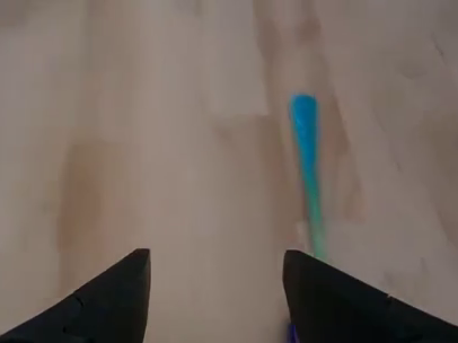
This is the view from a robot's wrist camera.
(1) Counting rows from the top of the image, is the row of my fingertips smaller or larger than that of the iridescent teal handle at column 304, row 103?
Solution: larger
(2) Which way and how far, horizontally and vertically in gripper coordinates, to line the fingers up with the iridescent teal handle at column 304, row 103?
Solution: 70 mm right / 36 mm up
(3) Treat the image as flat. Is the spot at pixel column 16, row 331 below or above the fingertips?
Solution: below
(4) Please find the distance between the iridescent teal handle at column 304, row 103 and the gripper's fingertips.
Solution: 188 mm
